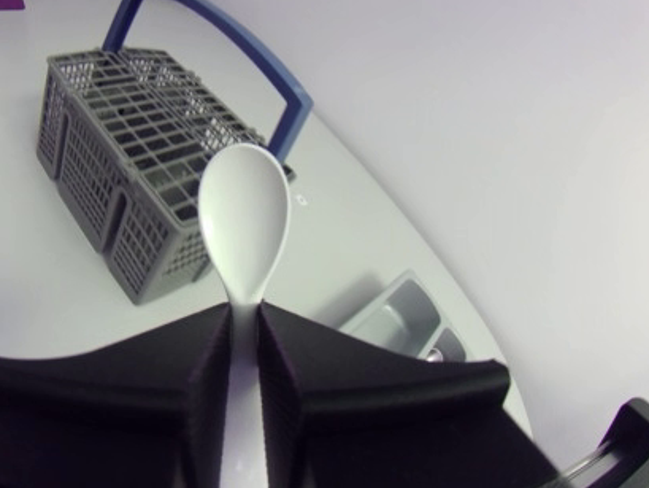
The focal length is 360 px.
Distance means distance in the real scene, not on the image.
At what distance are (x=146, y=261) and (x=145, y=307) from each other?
0.214 ft

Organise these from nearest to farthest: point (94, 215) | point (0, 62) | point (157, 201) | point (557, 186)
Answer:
point (157, 201) < point (94, 215) < point (0, 62) < point (557, 186)

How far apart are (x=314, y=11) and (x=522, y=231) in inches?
25.54

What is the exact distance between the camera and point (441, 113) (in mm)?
647

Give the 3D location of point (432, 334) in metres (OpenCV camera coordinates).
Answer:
(0.137, 0.112, 0.428)

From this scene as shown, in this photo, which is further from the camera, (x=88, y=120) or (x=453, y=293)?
(x=453, y=293)

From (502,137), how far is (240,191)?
2.099ft

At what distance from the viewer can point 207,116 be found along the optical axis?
0.967 ft

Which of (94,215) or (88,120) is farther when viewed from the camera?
(94,215)

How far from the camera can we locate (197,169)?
256 mm

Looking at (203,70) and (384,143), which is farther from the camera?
(384,143)

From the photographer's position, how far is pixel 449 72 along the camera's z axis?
2.008ft

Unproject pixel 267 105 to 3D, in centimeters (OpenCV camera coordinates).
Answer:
(-10.6, -27.2, 66.8)

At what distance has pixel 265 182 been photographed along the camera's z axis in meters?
0.103

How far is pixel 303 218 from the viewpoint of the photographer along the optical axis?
508 millimetres

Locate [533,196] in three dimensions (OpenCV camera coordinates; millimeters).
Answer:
(399, -78, 593)

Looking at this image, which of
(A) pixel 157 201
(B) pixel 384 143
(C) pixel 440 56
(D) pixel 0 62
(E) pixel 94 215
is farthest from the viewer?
(B) pixel 384 143

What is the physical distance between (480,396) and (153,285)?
0.866ft

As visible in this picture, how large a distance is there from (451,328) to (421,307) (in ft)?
0.172

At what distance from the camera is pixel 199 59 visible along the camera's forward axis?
2.080 ft

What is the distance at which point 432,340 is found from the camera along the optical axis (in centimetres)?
41.9

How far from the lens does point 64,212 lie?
0.907 ft

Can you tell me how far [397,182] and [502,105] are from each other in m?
0.272
